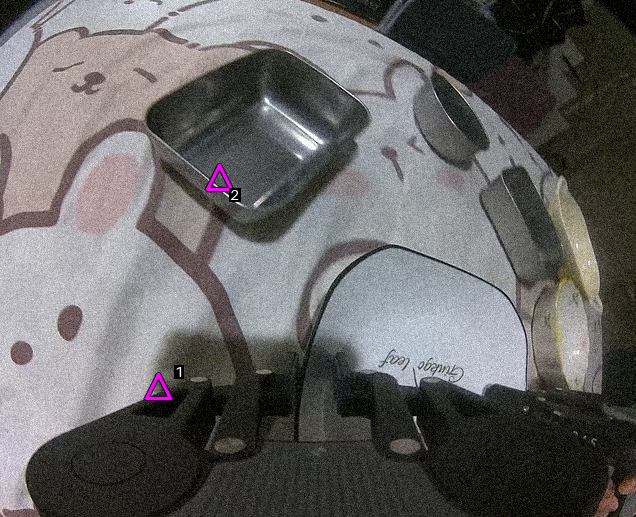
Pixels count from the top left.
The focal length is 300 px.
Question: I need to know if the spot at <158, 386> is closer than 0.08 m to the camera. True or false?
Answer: false

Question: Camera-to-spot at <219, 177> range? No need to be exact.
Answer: 0.19 m

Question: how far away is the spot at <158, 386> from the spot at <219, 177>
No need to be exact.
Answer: 0.14 m

